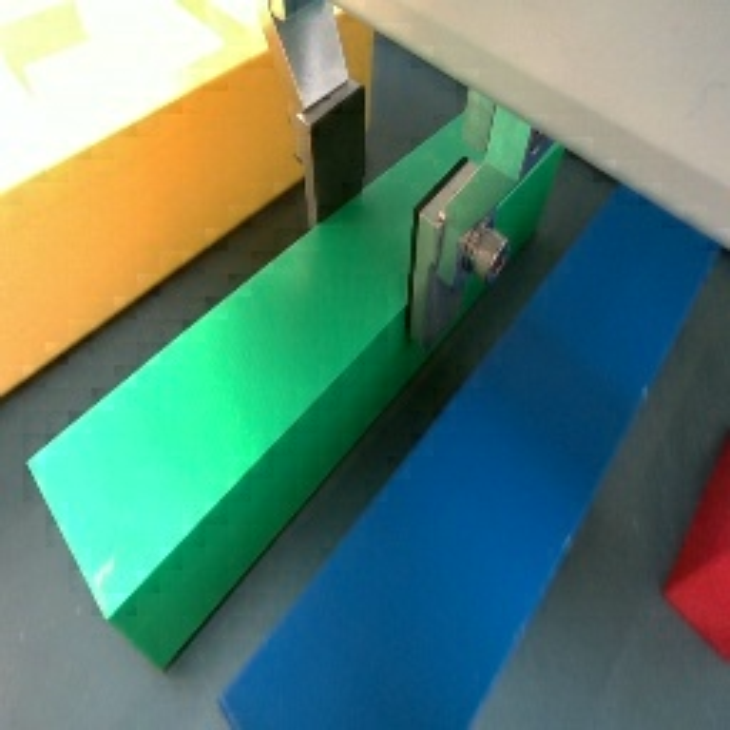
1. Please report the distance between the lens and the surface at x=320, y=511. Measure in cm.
Approximately 14.0 cm
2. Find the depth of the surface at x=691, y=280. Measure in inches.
Approximately 5.7 in
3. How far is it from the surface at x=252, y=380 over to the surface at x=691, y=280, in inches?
Approximately 5.6 in
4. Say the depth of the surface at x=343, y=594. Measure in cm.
Approximately 9.3 cm
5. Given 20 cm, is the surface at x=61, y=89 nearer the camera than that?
Yes
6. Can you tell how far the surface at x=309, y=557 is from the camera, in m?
Approximately 0.133 m
